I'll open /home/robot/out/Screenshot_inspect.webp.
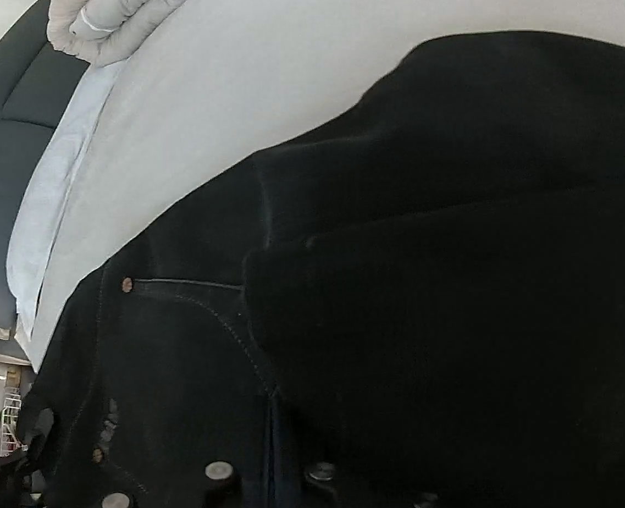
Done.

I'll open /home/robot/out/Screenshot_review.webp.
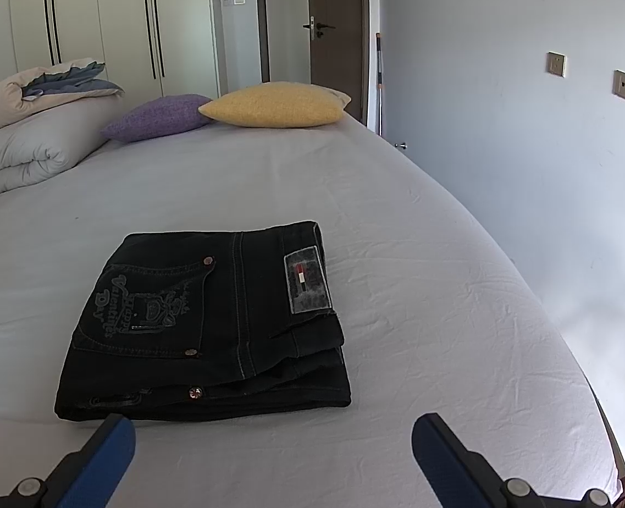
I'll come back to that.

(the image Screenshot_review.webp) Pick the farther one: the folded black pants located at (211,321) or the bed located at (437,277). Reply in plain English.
The bed is the more distant one.
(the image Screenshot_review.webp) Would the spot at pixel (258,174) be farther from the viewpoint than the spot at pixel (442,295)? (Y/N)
Y
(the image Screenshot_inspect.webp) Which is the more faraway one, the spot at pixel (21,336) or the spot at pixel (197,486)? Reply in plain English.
The spot at pixel (21,336) is farther.
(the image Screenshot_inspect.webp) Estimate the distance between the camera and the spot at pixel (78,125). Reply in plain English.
It's roughly 871 millimeters from the lens.
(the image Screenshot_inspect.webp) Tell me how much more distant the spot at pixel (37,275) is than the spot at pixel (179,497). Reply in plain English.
Around 646 millimeters deeper.
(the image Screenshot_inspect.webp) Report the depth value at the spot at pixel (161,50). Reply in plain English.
Depth: 522 millimeters.
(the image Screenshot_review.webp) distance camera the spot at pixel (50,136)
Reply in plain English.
It's about 791 millimeters away.
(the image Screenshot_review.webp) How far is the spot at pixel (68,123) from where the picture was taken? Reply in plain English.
Depth: 863 millimeters.
